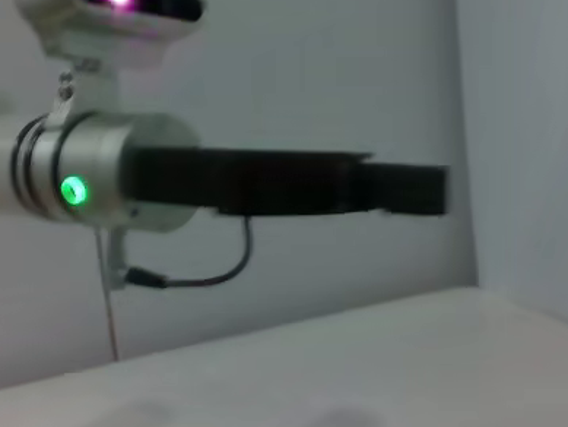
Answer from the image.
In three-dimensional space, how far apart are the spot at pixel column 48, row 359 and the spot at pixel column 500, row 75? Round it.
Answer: approximately 0.49 metres
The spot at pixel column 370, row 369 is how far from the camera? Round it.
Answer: approximately 0.74 metres
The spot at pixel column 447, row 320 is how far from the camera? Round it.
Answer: approximately 0.83 metres
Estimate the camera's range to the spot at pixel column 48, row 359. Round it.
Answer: approximately 0.82 metres
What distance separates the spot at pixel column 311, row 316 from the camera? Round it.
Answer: approximately 0.89 metres
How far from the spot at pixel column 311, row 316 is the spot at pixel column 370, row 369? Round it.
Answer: approximately 0.16 metres
